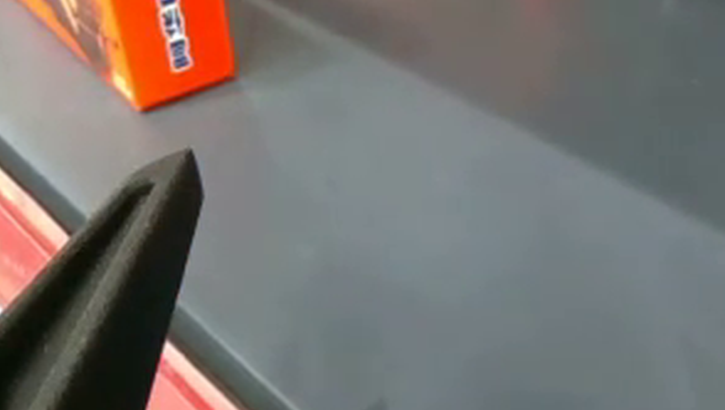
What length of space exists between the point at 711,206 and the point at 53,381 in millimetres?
215

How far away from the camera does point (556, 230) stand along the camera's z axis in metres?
0.24

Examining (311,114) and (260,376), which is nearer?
(260,376)

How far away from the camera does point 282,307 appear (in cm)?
23.1

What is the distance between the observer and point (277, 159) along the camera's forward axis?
28.6cm

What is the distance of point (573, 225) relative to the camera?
24.5 centimetres

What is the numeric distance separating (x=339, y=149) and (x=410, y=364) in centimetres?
10.0

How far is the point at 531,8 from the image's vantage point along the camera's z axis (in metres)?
0.37

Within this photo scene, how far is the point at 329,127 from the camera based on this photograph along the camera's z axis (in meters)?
0.30

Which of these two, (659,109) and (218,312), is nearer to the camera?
(218,312)

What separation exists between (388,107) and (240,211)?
0.243ft

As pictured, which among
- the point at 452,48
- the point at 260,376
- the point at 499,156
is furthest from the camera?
the point at 452,48

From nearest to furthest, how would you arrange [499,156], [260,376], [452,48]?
[260,376], [499,156], [452,48]

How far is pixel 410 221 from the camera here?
25.5 centimetres

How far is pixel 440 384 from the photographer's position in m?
0.21

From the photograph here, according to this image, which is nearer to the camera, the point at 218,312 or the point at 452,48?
the point at 218,312

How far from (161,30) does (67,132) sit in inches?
2.01

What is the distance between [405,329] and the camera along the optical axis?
221mm

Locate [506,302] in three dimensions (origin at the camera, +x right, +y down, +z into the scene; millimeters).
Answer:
(41, 28, 225)

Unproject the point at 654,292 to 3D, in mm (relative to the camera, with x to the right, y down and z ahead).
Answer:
(83, 25, 221)

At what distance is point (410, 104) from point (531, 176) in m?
0.06

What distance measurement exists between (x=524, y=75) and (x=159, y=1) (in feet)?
0.46

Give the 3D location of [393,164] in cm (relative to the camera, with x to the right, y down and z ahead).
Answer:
(1.2, -1.4, 27.9)
